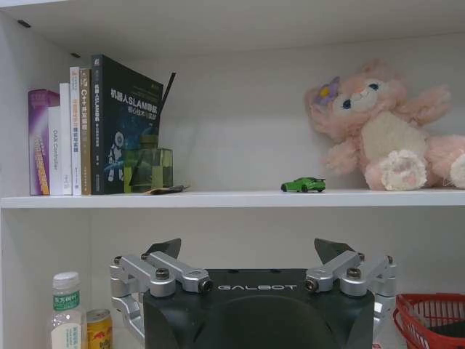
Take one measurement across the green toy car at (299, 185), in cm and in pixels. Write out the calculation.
Real span ≈ 7.6 cm
Edge pixels: (281, 185), (325, 185)
Apparent span = 325 − 281 = 44 px
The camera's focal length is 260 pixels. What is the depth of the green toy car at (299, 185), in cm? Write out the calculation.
Depth = focal length × real span / apparent span = 260 × 7.6 / 44 = 44.9 cm
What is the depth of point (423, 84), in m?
0.590
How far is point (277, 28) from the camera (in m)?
0.542
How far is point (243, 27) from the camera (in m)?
0.536
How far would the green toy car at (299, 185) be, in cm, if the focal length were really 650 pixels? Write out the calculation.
Depth = focal length × real span / apparent span = 650 × 7.6 / 44 = 112.3 cm
